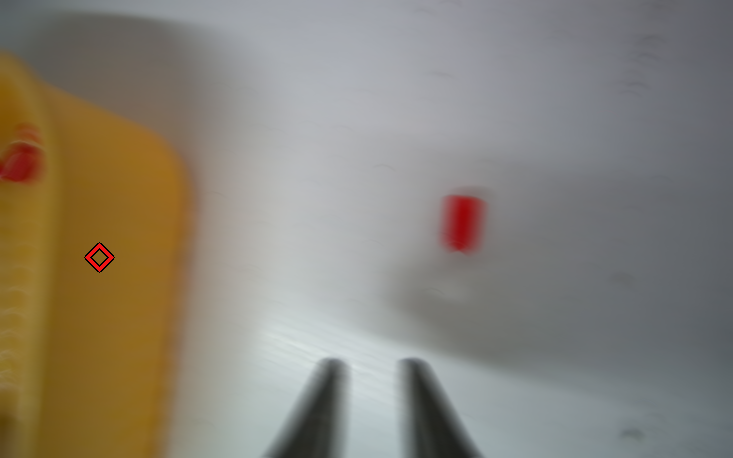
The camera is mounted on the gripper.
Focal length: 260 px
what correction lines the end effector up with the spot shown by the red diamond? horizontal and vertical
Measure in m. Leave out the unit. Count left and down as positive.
0.104, -0.034
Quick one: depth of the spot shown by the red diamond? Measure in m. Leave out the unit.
0.099
